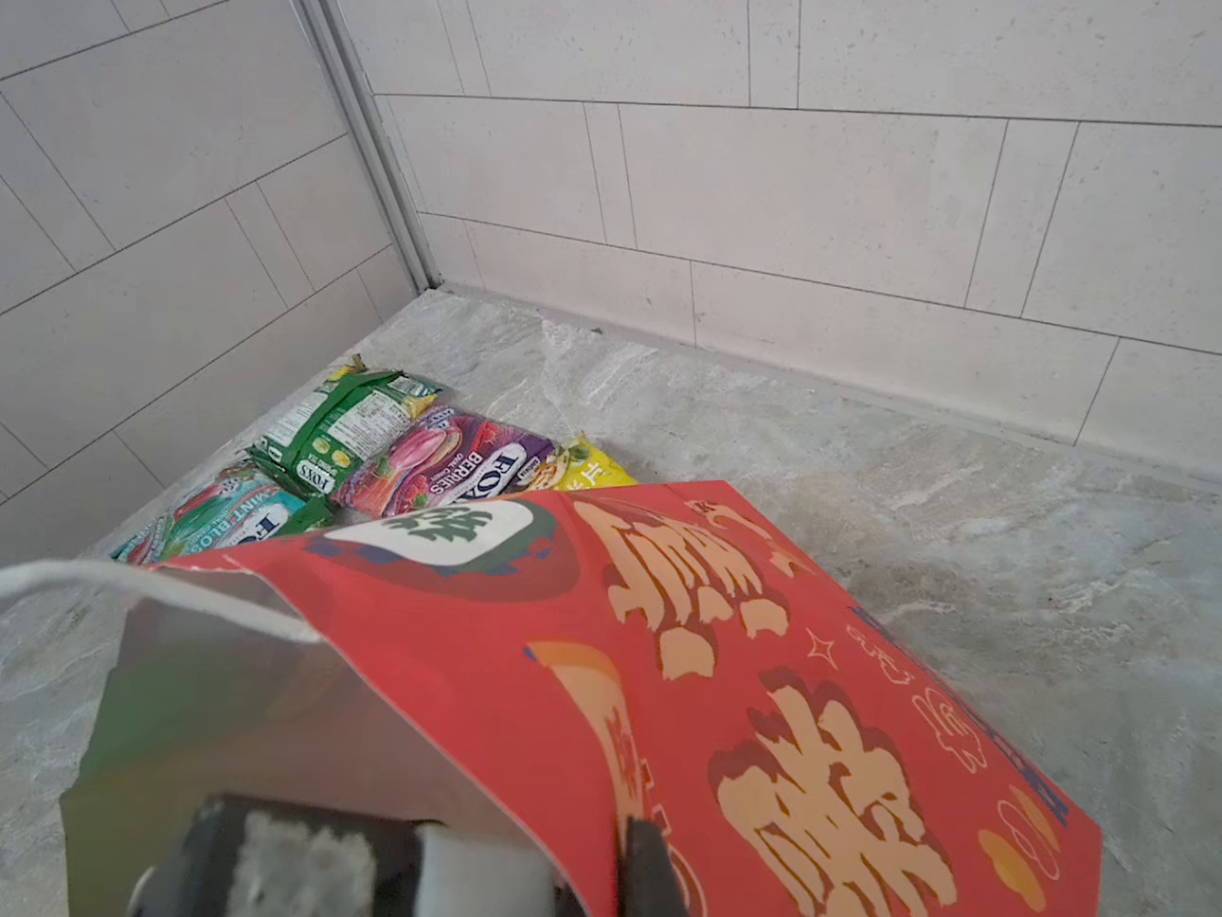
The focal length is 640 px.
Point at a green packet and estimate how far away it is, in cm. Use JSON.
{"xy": [339, 428], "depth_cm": 59.5}
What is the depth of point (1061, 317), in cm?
44.6
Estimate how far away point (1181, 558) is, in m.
0.397
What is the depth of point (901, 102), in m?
0.423
